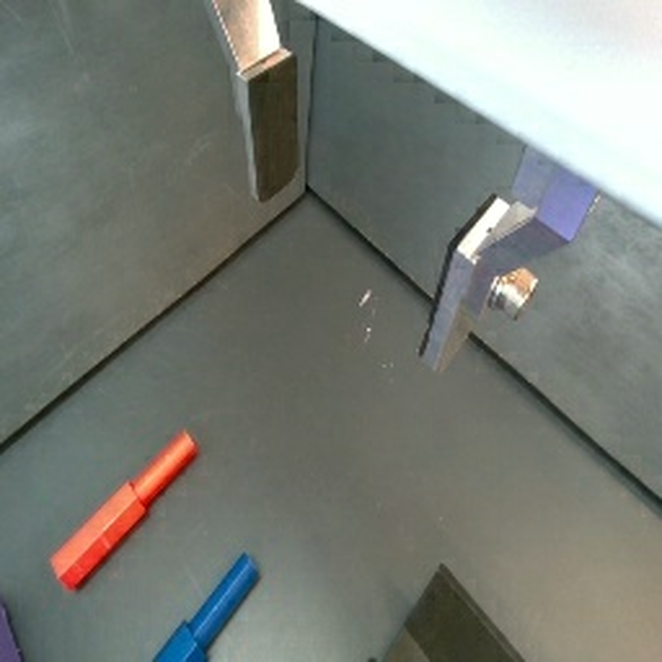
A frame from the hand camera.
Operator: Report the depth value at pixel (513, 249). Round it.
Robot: 4 in
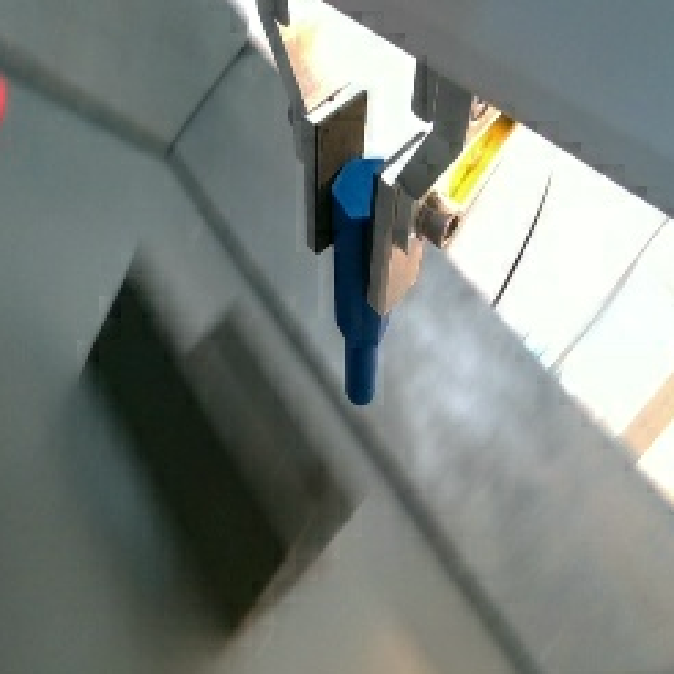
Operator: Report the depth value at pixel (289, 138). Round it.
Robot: 21 in
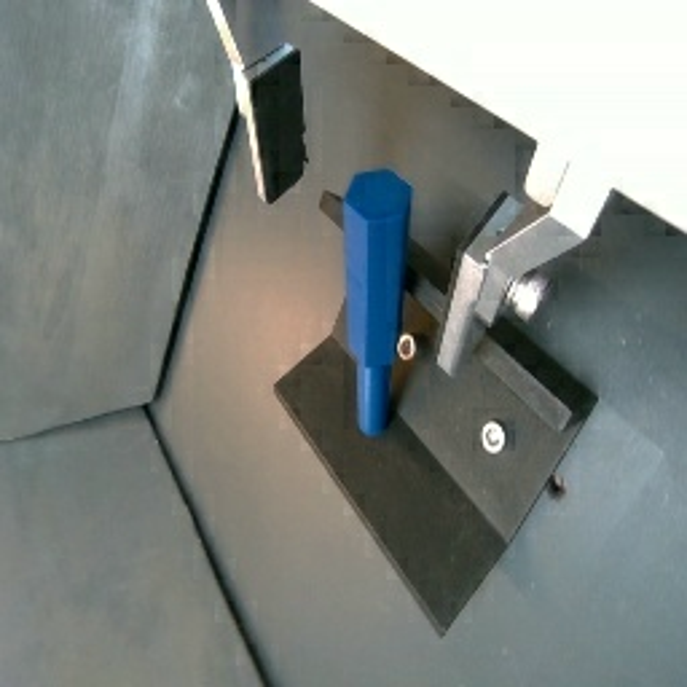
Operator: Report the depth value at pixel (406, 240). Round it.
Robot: 5 in
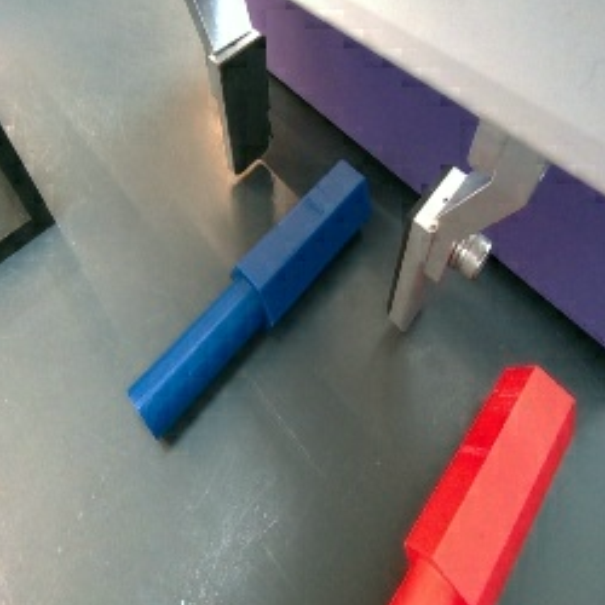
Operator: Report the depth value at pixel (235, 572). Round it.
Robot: 4 in
